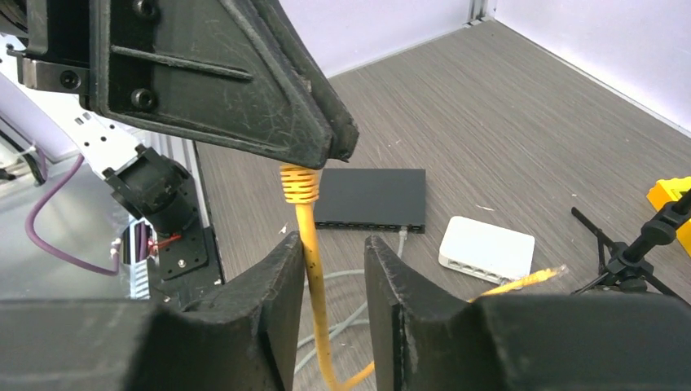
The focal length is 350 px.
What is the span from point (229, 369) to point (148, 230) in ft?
1.919

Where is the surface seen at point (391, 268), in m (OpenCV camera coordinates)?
(0.014, 0.020, 0.102)

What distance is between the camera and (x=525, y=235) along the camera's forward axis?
18.18 inches

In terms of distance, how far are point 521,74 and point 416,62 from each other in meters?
0.204

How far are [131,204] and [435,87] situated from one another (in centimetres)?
55.2

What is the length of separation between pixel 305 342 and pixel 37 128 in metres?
0.656

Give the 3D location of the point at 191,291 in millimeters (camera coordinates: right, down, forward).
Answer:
(-208, 126, 485)

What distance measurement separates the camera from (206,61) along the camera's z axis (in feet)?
0.379

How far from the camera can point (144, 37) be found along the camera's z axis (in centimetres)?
11.9

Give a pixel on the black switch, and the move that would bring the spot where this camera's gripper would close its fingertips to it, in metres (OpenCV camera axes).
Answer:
(371, 199), offset (0.046, -0.018, 0.355)

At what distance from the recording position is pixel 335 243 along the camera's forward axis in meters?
0.499

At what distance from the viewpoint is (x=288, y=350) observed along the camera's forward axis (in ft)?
0.373

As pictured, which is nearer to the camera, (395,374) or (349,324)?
(395,374)

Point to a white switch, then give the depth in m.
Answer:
[487, 248], 0.430 m

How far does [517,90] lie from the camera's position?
638mm

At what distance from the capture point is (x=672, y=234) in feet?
0.915

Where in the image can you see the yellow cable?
(310, 270)

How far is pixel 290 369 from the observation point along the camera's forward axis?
0.118 metres

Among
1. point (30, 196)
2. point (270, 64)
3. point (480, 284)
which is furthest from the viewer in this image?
point (30, 196)

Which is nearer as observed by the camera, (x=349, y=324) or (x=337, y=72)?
(x=349, y=324)
